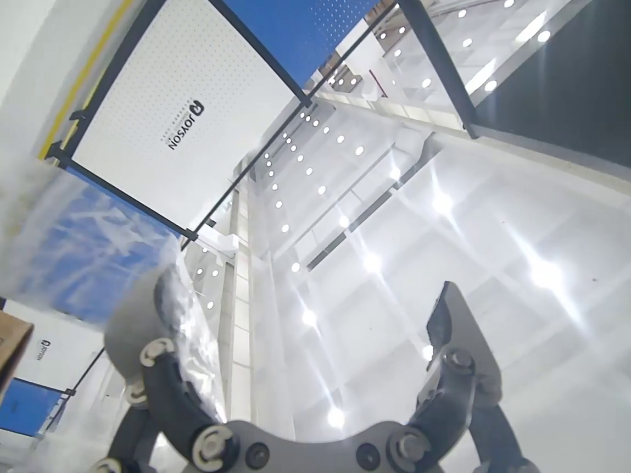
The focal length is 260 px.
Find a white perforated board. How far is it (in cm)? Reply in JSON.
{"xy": [189, 56], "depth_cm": 167.3}
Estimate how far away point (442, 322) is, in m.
0.100
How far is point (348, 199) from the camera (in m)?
6.004
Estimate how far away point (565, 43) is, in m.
0.341
